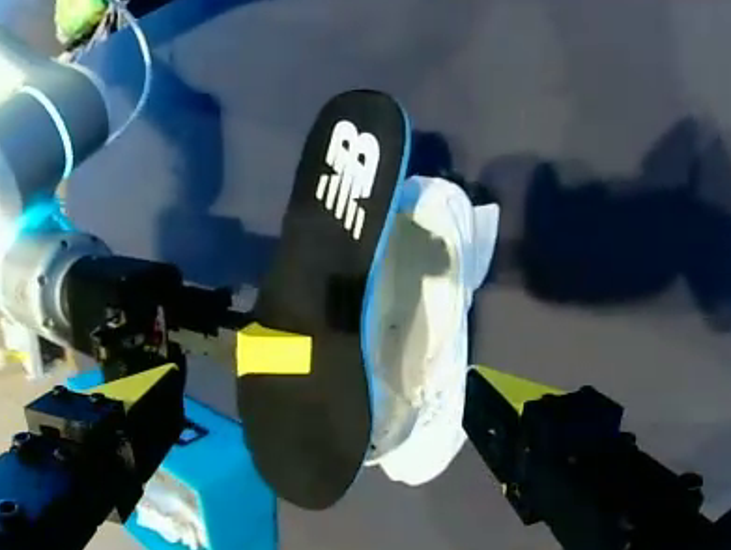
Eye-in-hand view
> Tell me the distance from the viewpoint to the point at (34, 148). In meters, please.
0.227 m
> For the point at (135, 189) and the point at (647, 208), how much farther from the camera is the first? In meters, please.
0.288 m
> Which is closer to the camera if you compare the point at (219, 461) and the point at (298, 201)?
The point at (298, 201)
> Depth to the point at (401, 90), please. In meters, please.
0.348 m
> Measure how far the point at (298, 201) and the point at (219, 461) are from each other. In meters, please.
0.379 m
